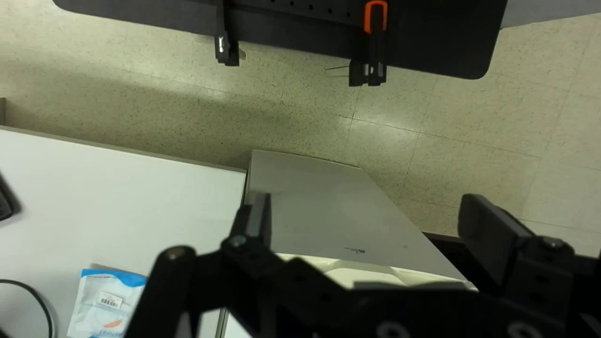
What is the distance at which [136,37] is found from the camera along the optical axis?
1288 millimetres

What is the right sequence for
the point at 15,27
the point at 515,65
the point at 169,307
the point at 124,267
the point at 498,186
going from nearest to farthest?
1. the point at 169,307
2. the point at 124,267
3. the point at 15,27
4. the point at 515,65
5. the point at 498,186

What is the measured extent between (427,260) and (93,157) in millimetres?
730

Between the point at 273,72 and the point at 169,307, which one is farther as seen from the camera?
the point at 273,72

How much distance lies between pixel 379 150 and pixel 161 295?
1.43m

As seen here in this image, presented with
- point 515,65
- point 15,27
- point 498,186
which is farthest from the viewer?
point 498,186

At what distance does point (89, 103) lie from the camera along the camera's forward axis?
4.396 feet

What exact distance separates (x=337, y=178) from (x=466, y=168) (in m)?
0.66

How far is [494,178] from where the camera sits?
5.039 feet

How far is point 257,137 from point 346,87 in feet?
1.37

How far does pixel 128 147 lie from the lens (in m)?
1.40

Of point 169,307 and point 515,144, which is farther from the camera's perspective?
point 515,144

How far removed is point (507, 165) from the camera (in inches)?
59.98

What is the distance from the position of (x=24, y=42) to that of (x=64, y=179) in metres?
0.90

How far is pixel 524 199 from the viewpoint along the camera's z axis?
157.6 cm

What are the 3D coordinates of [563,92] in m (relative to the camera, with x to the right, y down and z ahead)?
(1.104, -0.327, 1.450)

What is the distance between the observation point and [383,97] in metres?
1.41

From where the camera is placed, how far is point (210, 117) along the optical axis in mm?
1391

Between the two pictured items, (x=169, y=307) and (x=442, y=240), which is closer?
(x=169, y=307)

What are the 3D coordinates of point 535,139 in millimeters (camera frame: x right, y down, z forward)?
(1018, -134, 1500)

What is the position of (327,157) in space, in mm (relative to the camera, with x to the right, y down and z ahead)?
(113, -56, 1464)

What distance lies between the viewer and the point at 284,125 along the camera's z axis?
4.652ft

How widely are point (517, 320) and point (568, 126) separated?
1.82 m
